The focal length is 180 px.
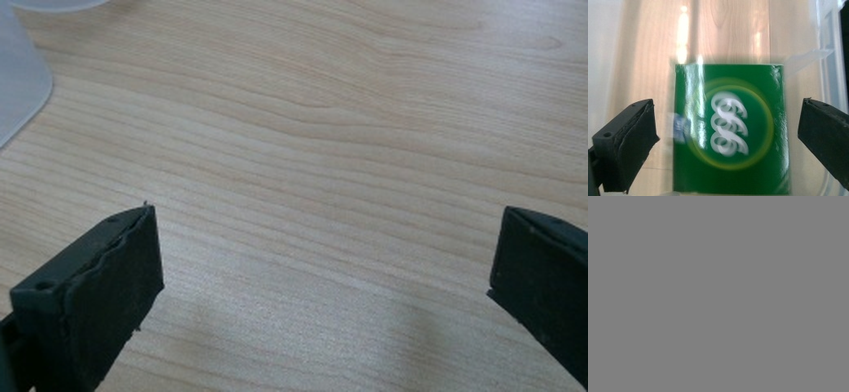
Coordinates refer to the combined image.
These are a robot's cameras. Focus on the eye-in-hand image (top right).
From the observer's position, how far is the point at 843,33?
218 mm

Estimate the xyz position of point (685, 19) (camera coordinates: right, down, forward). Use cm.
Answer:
(-4.0, -9.4, 21.1)

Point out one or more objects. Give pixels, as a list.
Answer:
- green box [732,131]

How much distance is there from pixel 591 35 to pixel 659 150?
6.41 inches

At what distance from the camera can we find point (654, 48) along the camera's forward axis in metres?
0.20

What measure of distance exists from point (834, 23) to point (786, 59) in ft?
0.25

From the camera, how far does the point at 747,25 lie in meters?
0.21

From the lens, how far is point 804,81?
8.14 inches

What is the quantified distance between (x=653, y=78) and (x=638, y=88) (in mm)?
21

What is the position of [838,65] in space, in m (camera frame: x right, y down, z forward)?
(0.139, -0.037, 0.212)

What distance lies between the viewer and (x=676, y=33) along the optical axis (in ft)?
0.68

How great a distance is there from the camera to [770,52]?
0.21 meters

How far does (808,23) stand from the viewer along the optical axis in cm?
21.8

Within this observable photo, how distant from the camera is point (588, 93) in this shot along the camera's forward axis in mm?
195

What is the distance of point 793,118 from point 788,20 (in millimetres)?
117
